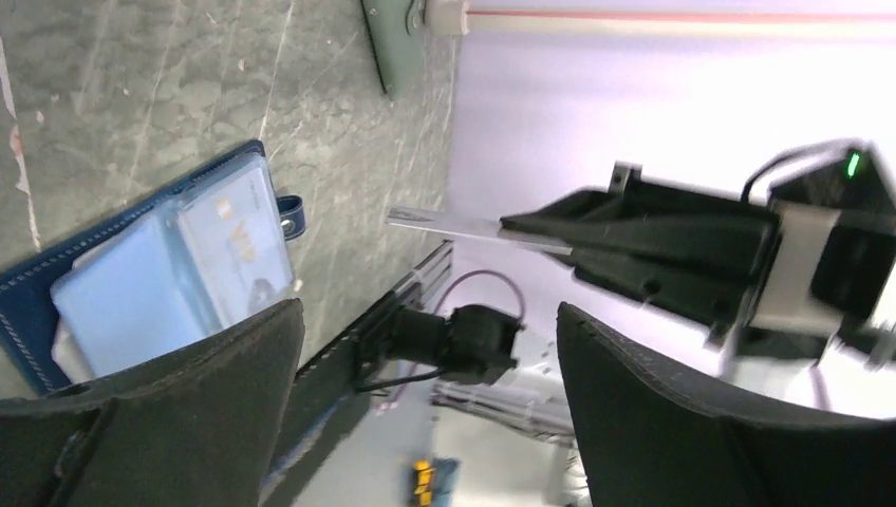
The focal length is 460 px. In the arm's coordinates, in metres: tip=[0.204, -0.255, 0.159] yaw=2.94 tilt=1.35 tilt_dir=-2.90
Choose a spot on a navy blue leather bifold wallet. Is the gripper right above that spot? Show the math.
Navy blue leather bifold wallet: pixel (29, 316)
Spot straight below the gripper: (102, 260)
Error right in the image ~ -0.025 m
Error up in the image ~ -0.012 m
Image right, in the arm's axes = (cos(yaw), sin(yaw)) = (cos(2.94), sin(2.94)) = (-0.980, 0.200)
Image up, in the arm's axes = (-sin(yaw), cos(yaw)) = (-0.200, -0.980)
Move = error right * image right + error up * image up = -0.025 * (-0.980, 0.200) + (-0.012) * (-0.200, -0.980) = (0.027, 0.007) m
New position = tip + move = (0.204, -0.255) + (0.027, 0.007) = (0.231, -0.248) m
Length of the move = sqrt(0.027**2 + 0.007**2) = 0.028 m
Lined up (within 0.02 m)? 0.028 >= 0.02, so no
